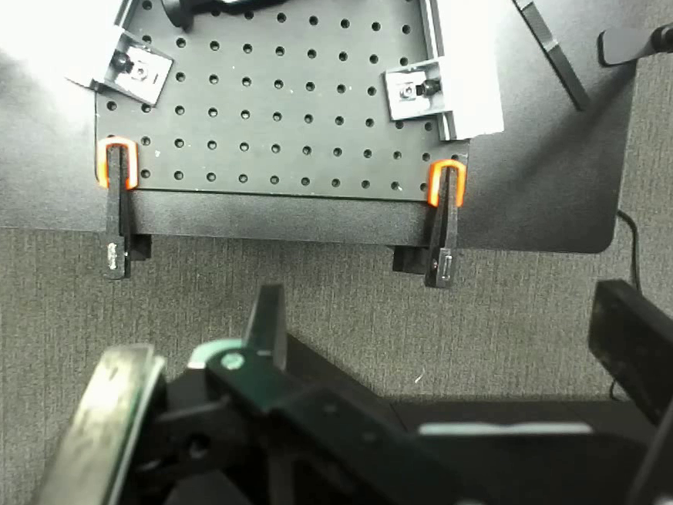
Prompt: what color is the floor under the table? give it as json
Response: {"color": "grey"}

Prompt: Give the 3D distance separating the holed plate at pixel (227, 159) and the spot at pixel (29, 193). (Unit: millimeters) Return JSON.
Response: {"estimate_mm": 158}

Prompt: Which is nearer to us in this shot, the spot at pixel (29, 193) or the spot at pixel (515, 260)? Return JSON.
Response: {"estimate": "spot at pixel (29, 193)"}

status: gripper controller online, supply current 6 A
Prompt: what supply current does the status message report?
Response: the status message reports a supply current of 6 A.

Prompt: Looking at this photo, is the spot at pixel (647, 281) farther from the camera than the holed plate at pixel (227, 159)? Return JSON.
Response: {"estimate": true}

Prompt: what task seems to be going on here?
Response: it looks like a robot workstation is being set up or used, but no specific task is clear from the photo.

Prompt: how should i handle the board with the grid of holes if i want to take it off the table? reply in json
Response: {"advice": "release the clamps holding its edge first, then lift it with support on both sides"}

